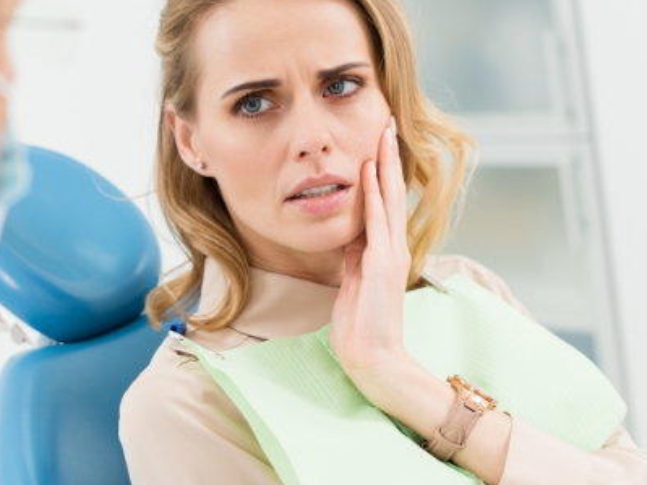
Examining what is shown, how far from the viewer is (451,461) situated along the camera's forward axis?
3.54 feet

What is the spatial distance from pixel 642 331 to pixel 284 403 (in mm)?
802

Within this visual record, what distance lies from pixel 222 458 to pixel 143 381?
0.37 feet

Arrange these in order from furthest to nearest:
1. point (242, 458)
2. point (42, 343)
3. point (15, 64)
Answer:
point (42, 343)
point (242, 458)
point (15, 64)

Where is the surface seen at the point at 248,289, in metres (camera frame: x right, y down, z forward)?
(-0.08, 0.05, 1.19)

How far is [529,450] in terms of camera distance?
1.07m

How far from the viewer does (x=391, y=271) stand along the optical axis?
1.10 m

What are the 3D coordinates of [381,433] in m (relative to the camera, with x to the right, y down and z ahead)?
(0.06, 0.18, 1.05)

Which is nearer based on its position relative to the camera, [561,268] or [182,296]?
[182,296]

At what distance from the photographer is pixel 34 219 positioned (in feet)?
3.76

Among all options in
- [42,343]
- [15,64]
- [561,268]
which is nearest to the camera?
[15,64]

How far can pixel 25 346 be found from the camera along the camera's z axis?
1.27 metres

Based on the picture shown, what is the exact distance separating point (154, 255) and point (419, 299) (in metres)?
0.31

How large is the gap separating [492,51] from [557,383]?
99 cm

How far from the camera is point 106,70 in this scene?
1289mm

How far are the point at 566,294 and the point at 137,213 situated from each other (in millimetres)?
907

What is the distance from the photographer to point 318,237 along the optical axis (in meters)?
1.12

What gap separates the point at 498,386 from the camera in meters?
1.17

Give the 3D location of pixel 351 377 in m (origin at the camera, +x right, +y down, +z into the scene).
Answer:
(0.03, 0.13, 1.08)

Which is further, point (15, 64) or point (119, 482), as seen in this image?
point (119, 482)

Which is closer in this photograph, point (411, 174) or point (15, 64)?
point (15, 64)

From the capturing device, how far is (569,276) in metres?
1.81

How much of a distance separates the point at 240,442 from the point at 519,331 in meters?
0.38
